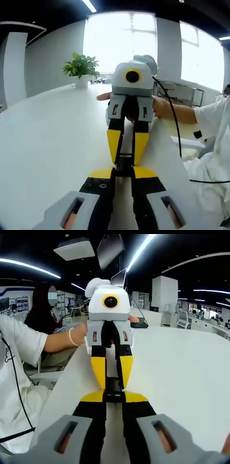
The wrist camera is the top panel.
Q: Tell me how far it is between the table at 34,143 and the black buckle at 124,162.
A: 0.202 m
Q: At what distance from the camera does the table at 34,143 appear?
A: 0.169 m
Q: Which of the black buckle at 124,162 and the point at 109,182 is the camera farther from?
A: the black buckle at 124,162
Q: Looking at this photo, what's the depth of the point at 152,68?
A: 0.172 m
